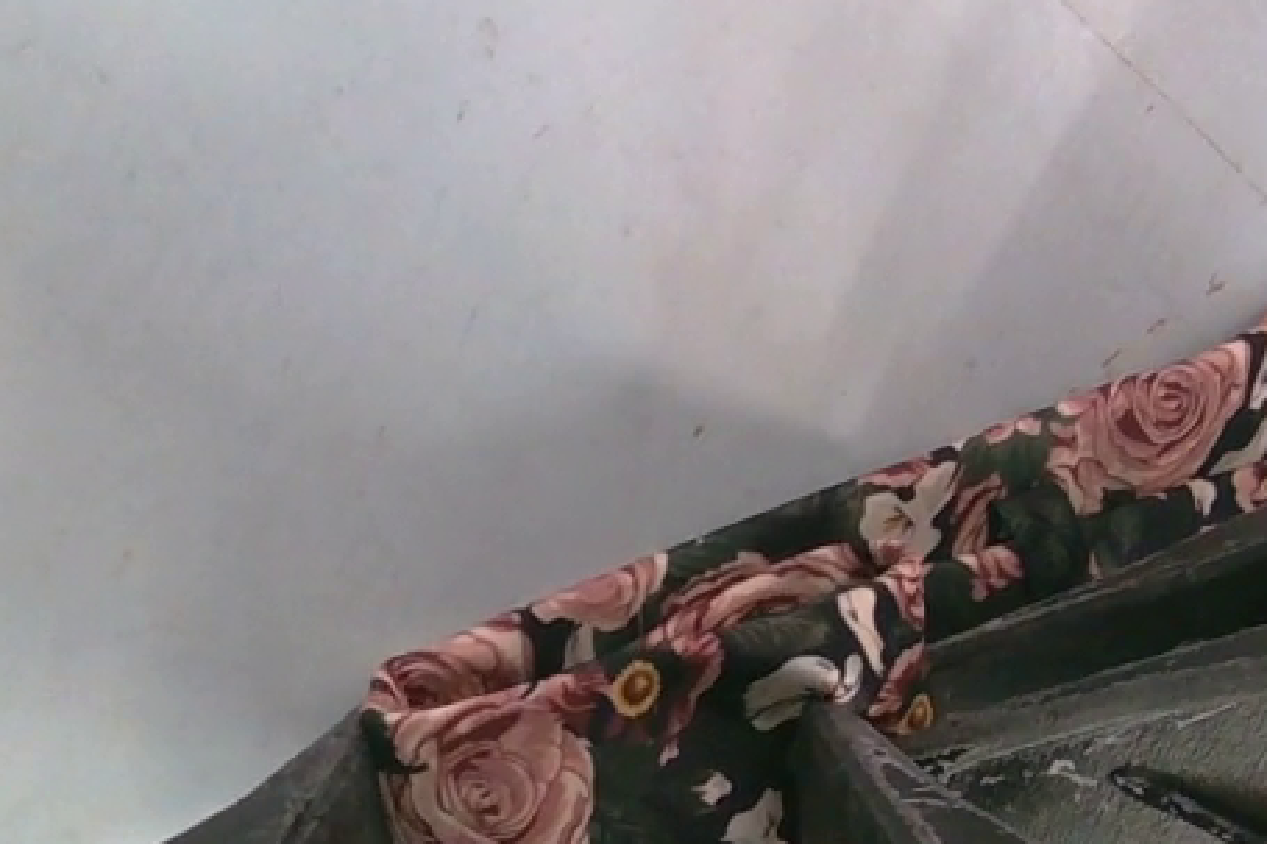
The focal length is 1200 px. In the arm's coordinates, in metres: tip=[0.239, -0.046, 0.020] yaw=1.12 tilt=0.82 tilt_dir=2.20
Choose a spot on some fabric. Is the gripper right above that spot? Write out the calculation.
Fabric: at (575, 736)
Going straight down, the gripper lands at: (601, 729)
Gap right in the image ≈ -0.009 m
Gap up in the image ≈ 0.005 m
Image right, in the arm's axes = (cos(yaw), sin(yaw)) = (cos(1.12), sin(1.12)) = (0.436, 0.900)
Image up, in the arm's axes = (-sin(yaw), cos(yaw)) = (-0.900, 0.436)
Move = gap right × image right + gap up × image up = -0.009 × (0.436, 0.900) + 0.005 × (-0.900, 0.436) = (-0.008, -0.006) m
Goal = tip + move = (0.239, -0.046) + (-0.008, -0.006) = (0.231, -0.052) m
Length of the move = √((-0.008)² + (-0.006)²) = 0.010 m
Lined up (within 0.02 m)? 0.010 < 0.02, so yes
